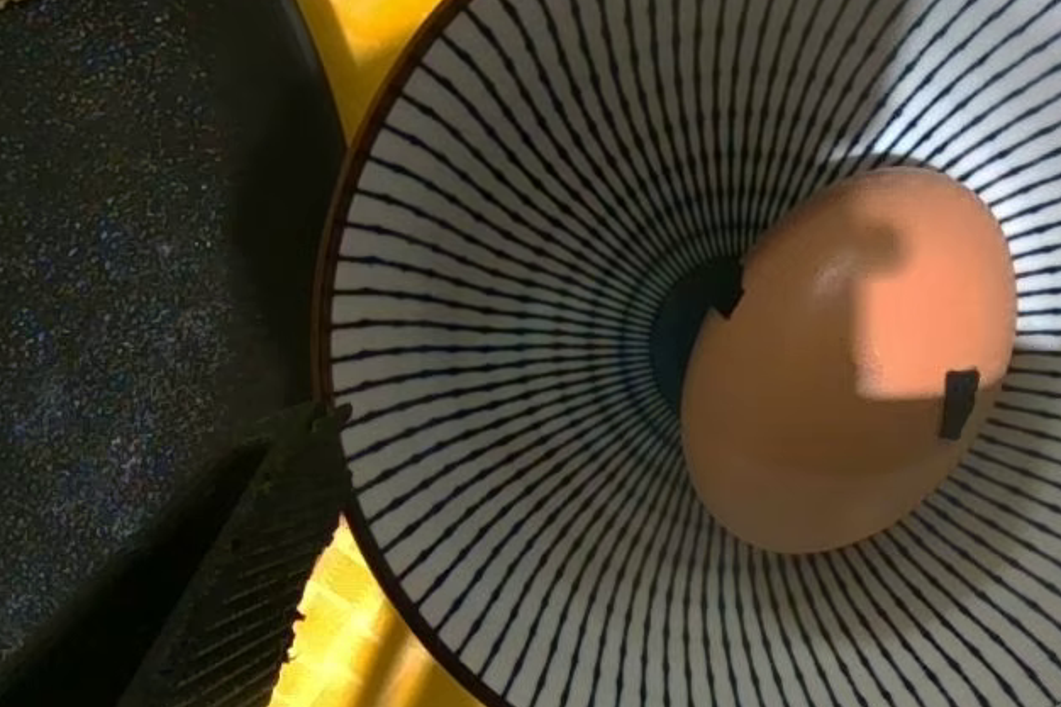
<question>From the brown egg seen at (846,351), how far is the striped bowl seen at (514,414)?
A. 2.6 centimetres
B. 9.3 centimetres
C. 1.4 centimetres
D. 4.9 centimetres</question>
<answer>D.</answer>
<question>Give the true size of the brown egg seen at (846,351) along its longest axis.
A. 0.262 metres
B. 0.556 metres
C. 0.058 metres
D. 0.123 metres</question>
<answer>C.</answer>
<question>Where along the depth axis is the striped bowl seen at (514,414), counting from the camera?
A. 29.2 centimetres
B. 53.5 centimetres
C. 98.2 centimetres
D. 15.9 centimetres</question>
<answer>D.</answer>
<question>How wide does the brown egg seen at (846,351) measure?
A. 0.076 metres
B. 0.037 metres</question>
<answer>B.</answer>
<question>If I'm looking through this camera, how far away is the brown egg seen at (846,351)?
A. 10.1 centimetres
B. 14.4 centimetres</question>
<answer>B.</answer>
